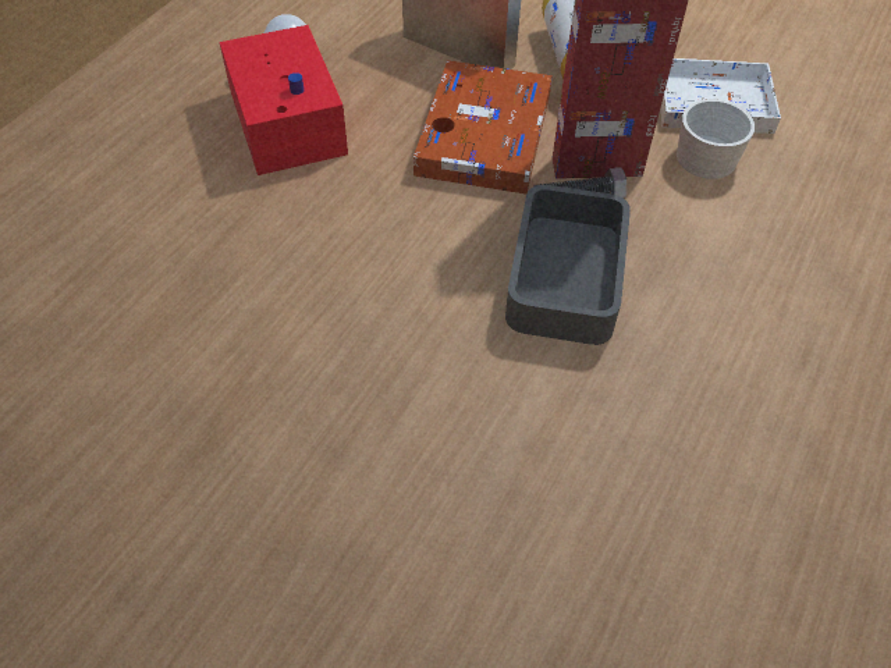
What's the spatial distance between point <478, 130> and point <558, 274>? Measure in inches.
7.7 inches
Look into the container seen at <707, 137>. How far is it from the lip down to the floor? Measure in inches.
1.7 inches
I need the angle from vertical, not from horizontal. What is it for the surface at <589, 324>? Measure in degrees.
0°
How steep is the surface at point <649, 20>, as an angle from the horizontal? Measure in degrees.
90°
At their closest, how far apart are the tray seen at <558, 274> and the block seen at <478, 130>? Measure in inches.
1.2 inches
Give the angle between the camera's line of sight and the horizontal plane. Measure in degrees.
54°
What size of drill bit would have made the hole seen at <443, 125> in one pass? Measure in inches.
1.0 inches
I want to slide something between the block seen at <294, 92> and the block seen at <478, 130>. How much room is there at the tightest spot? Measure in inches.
3.0 inches
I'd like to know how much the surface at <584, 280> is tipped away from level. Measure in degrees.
0°
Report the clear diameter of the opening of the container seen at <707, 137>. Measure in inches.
2.6 inches
